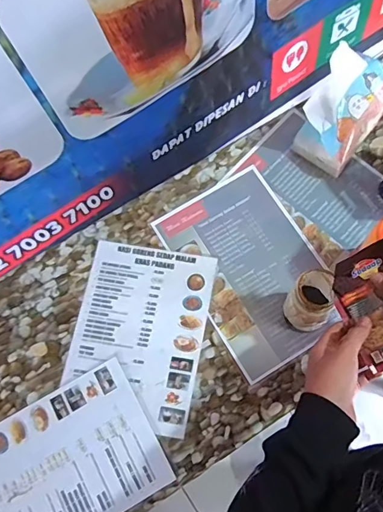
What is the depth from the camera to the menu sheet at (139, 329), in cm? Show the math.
Edge pixels: (194, 254), (157, 434)
Real size parallel to the image plane ≈ 30.0 cm
Size in the image = √((194 - 157)² + (434 - 254)²) = 184 px
Focal length ≈ 450 px
Distance from the camera = focal length × real size / size in the image = 450 × 30.0 / 184 = 73.4 cm
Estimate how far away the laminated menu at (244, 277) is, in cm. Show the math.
Edge pixels: (205, 192), (305, 353)
Real size parallel to the image plane ≈ 32.2 cm
Size in the image = √((305 - 205)² + (353 - 192)²) = 190 px
Distance from the camera = focal length × real size / size in the image = 450 × 32.2 / 190 = 76.3 cm
